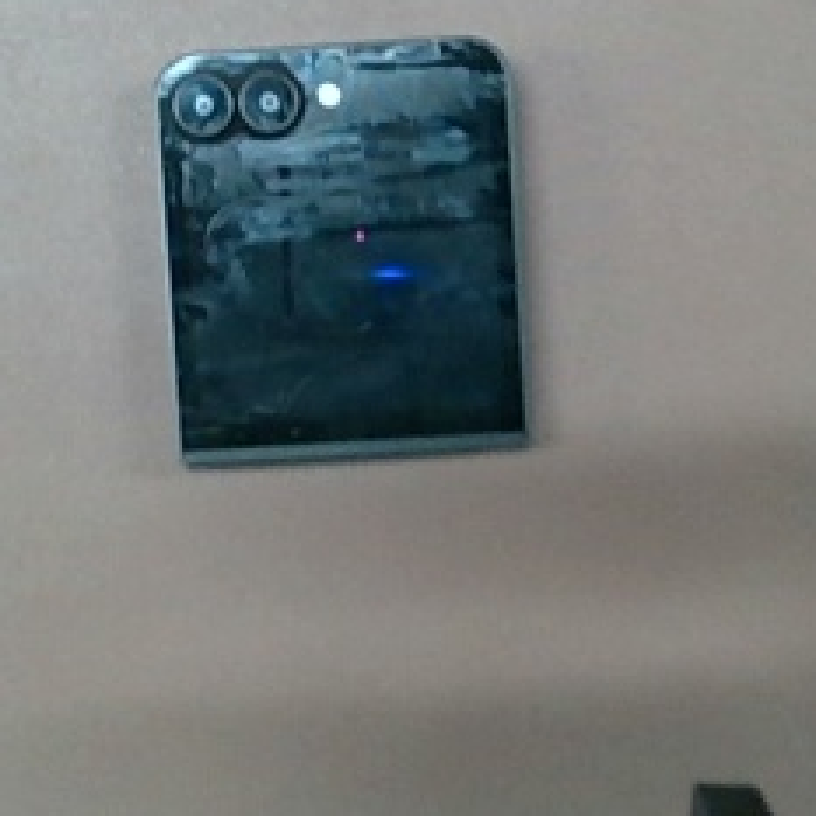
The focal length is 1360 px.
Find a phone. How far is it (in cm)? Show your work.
Location: (334, 176)
Opposite edges: (330, 47), (356, 456)
Size in the image = sqrt((356 - 330)^2 + (456 - 47)^2) = 410 px
True size ≈ 8.3 cm
Depth = focal length * true size / size in the image = 1360 * 8.3 / 410 = 27.5 cm
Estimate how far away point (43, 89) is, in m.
0.282
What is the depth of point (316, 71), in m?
0.270
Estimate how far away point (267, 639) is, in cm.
28.9
